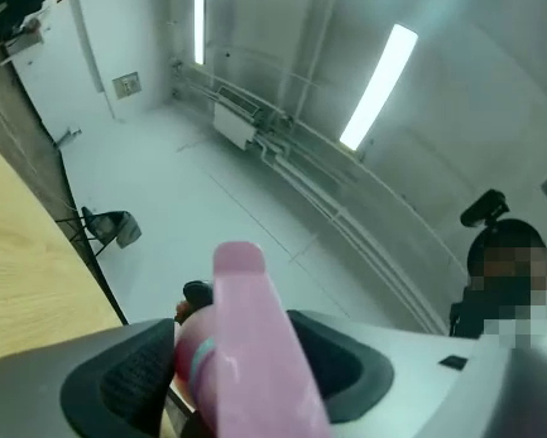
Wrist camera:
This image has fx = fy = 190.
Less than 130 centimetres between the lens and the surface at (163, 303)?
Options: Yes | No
No
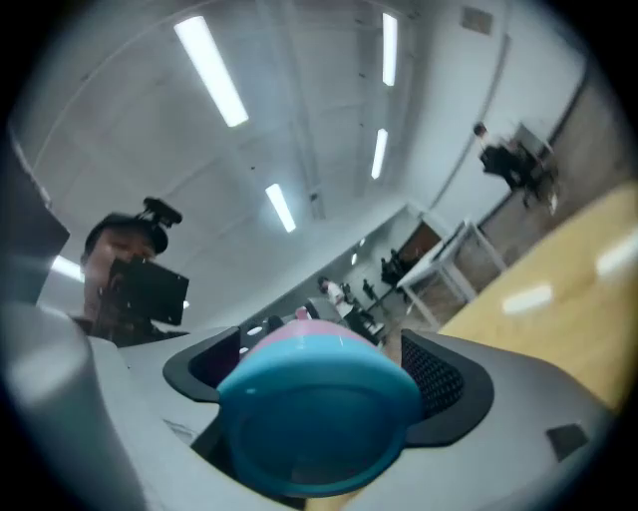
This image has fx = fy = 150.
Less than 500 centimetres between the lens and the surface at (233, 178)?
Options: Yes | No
Yes
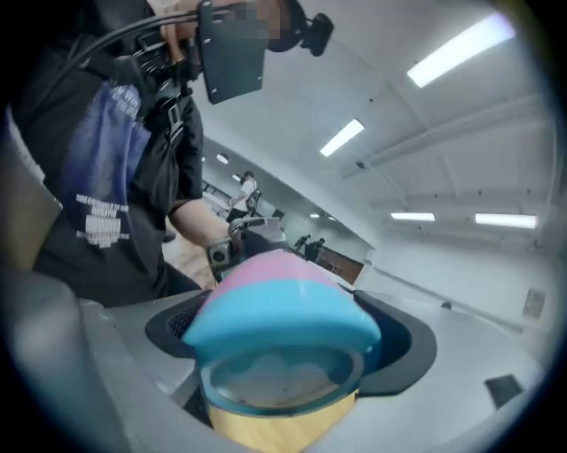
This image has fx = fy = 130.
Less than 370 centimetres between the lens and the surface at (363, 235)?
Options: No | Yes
No
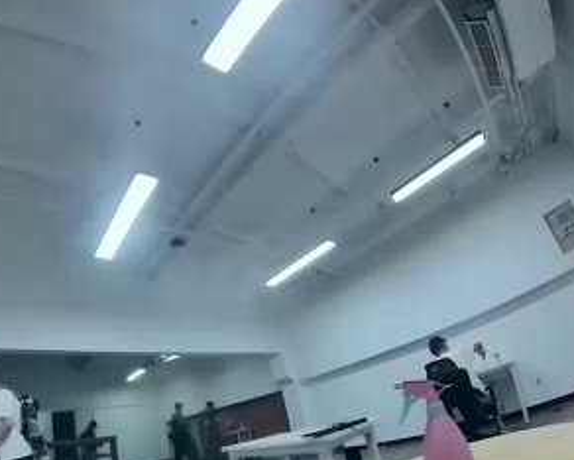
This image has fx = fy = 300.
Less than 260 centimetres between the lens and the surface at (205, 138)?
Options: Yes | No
No
